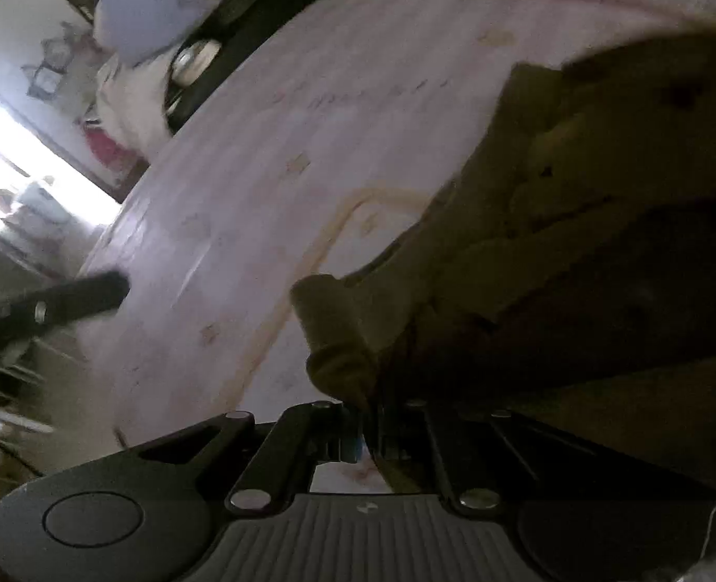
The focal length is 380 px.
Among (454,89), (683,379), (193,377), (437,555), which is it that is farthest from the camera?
(454,89)

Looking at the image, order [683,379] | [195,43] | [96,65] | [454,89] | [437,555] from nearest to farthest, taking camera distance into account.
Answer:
[437,555] < [683,379] < [454,89] < [195,43] < [96,65]

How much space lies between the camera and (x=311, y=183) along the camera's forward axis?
28.4 centimetres

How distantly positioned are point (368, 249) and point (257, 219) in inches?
4.16

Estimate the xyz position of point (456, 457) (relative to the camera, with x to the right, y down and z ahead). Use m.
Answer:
(0.019, 0.032, 0.068)

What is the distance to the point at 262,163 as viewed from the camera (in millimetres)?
325

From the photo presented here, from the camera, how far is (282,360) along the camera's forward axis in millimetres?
222

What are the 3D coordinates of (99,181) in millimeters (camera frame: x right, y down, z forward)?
(-1563, -663, 1925)

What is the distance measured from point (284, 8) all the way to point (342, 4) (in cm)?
8.9

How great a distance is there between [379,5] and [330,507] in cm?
54.6

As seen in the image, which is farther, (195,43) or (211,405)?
(195,43)

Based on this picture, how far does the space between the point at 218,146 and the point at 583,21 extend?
39.7cm

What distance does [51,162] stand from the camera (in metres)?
1.717

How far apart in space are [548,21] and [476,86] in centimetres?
13.5

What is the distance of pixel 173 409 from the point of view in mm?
241

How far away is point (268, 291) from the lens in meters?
0.251

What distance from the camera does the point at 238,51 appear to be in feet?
1.502

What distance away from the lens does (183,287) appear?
29.3 centimetres

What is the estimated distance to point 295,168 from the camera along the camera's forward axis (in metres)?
0.301

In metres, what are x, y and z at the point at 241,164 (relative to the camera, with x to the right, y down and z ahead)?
(-0.108, -0.118, 0.339)

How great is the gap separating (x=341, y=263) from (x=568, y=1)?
13.47 inches

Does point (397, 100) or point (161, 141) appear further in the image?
point (161, 141)

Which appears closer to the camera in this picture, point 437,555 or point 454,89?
point 437,555
